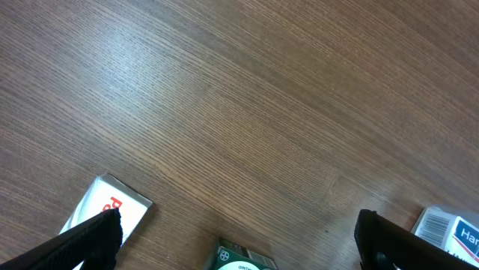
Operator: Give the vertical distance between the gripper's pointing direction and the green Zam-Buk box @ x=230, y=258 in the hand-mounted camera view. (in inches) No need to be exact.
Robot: 5 inches down in the tool frame.
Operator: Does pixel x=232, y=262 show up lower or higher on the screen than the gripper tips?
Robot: Pixel x=232, y=262 is lower in the frame.
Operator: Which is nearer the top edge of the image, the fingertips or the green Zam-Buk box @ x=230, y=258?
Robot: The fingertips are nearer the top of the image than the green Zam-Buk box @ x=230, y=258.
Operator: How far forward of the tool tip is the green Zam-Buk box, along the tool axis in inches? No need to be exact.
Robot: Roughly 3 inches.
